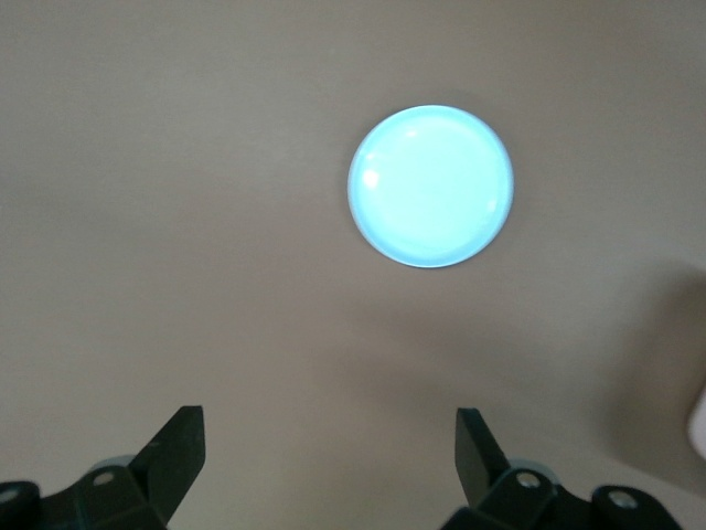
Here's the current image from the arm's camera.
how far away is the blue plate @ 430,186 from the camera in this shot about 19.9 inches
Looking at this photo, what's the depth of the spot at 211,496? about 22.4 inches
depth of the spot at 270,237 about 20.8 inches
